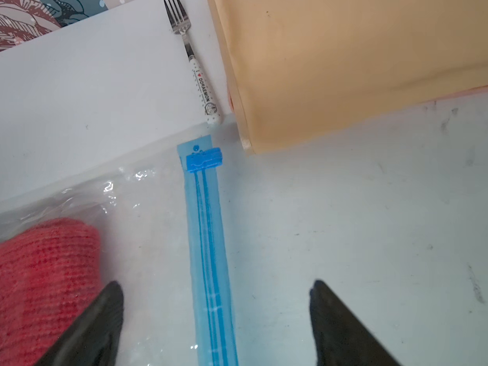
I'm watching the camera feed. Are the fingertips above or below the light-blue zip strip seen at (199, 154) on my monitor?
In the picture, the fingertips are below the light-blue zip strip seen at (199, 154).
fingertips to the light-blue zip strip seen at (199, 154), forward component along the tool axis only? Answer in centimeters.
Approx. 13.4 cm.
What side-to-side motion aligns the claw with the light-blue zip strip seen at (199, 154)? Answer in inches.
Just about 0.4 in left.
